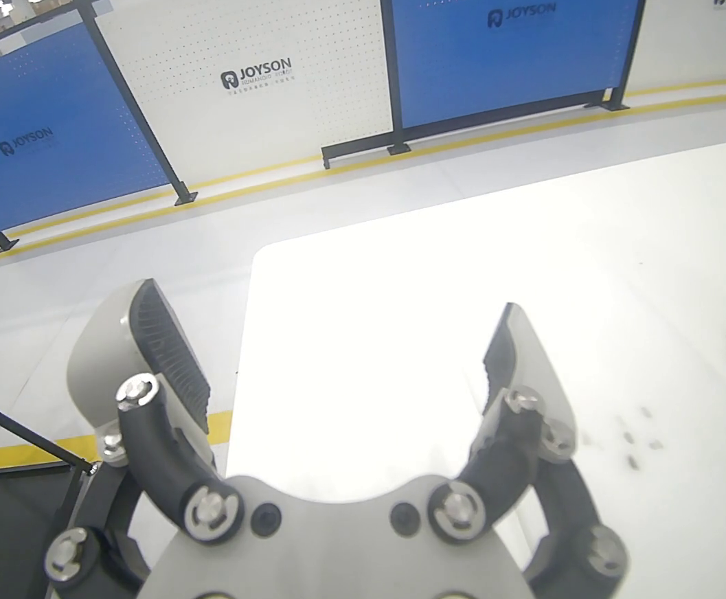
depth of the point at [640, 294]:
33.9 centimeters.
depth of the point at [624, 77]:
198.5 centimeters.
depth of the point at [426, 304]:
37.4 centimeters.
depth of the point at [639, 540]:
20.6 centimeters.
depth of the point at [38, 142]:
176.6 centimeters.
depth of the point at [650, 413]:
25.9 centimeters.
